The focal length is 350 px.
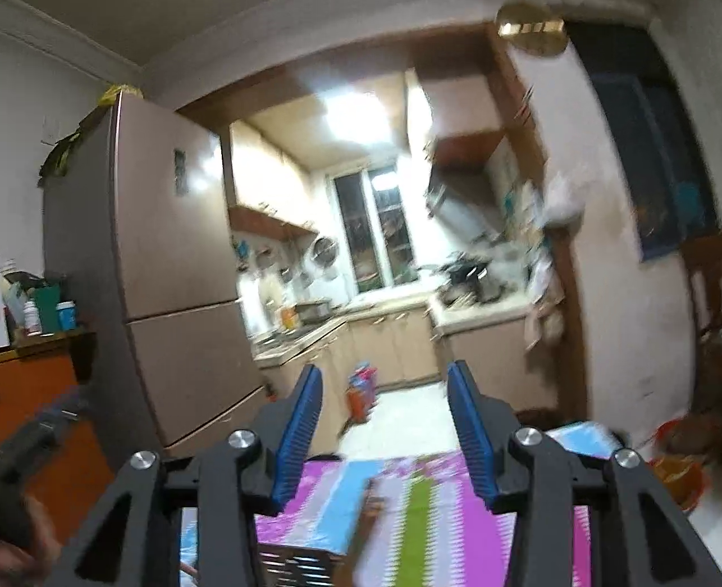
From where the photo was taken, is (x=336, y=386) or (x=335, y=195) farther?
(x=335, y=195)

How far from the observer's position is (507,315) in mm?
1507

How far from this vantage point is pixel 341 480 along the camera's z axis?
56.7cm

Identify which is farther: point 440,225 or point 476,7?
point 440,225

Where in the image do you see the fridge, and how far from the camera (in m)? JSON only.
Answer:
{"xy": [170, 266], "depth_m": 0.936}

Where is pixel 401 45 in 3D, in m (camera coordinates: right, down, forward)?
(0.163, -1.125, 1.259)

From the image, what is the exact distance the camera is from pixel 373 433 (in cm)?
231.6

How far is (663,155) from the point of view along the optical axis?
1.137 meters

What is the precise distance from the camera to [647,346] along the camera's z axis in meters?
1.146

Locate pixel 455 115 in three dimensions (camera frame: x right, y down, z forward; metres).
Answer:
(0.449, -0.872, 1.485)

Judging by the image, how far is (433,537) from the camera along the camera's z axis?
0.369m

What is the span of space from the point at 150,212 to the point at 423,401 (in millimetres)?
2411

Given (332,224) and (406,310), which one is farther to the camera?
(332,224)

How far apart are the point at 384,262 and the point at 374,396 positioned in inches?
54.66

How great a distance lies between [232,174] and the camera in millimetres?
1843

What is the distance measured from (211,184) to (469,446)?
53.45 inches

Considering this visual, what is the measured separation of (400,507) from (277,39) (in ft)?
6.063

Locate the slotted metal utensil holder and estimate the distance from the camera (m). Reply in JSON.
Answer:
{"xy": [300, 578], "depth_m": 0.221}

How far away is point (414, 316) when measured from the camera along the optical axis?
9.885 feet
